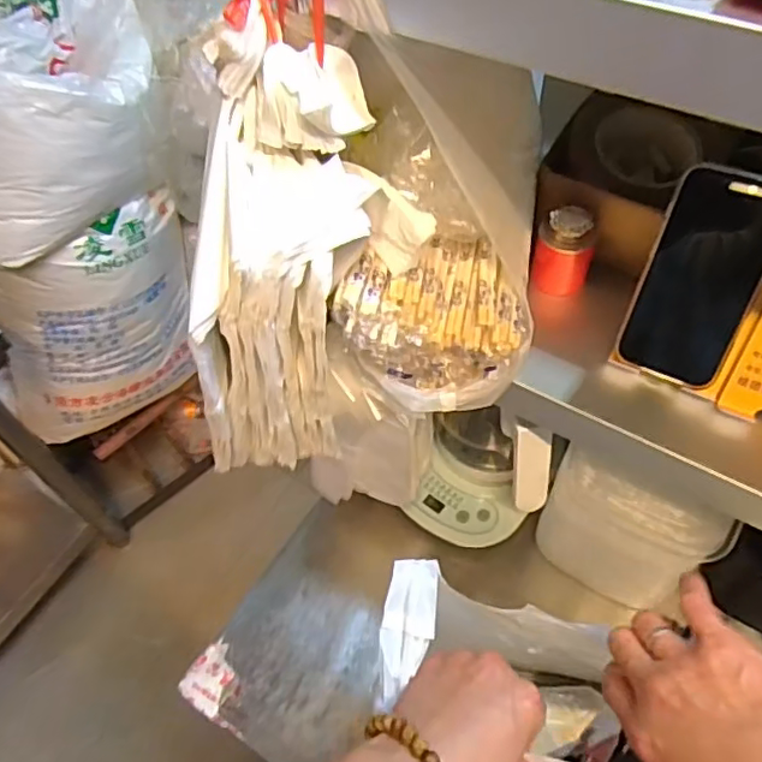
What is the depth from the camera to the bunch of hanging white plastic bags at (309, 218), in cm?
47.2
